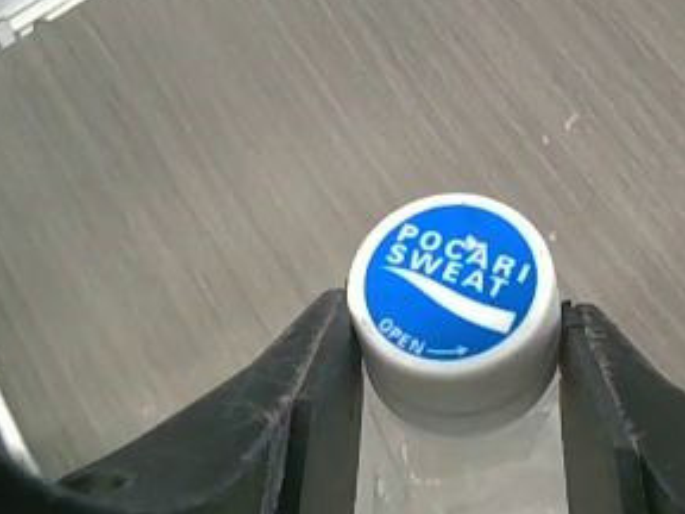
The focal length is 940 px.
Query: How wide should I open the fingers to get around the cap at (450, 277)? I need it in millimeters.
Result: 27mm
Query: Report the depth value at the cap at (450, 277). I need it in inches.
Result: 4.9in
